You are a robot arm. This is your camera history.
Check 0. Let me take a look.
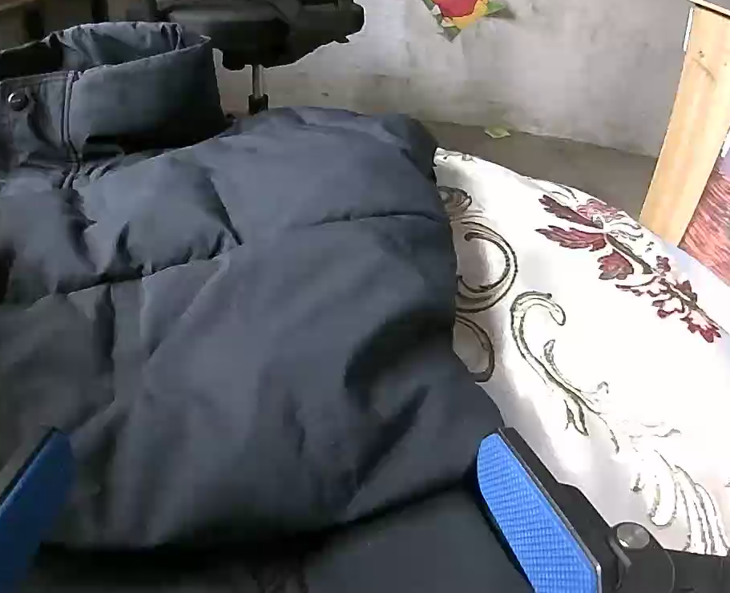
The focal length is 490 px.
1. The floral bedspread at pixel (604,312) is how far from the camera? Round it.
The depth of the floral bedspread at pixel (604,312) is 0.23 m.
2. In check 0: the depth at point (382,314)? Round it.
As far as I can tell, point (382,314) is 0.17 m from the camera.
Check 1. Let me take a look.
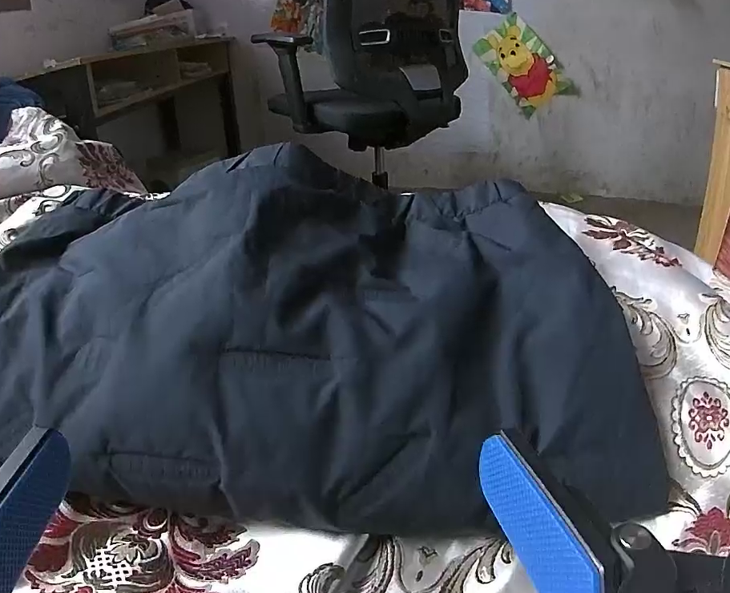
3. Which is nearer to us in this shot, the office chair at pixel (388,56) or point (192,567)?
Between point (192,567) and the office chair at pixel (388,56), the nearer to the camera turns out to be point (192,567).
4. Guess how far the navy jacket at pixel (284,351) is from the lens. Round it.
Relative to the camera, the navy jacket at pixel (284,351) sits at a depth of 0.27 m.
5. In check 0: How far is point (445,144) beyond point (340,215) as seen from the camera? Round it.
The distance from the camera to point (445,144) exceeds that to point (340,215) by 1.47 m.
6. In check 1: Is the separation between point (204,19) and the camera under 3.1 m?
yes
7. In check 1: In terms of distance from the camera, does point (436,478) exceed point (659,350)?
no
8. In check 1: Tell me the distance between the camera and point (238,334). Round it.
The estimated depth of point (238,334) from the camera is 0.27 m.
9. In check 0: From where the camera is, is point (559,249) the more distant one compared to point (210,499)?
yes
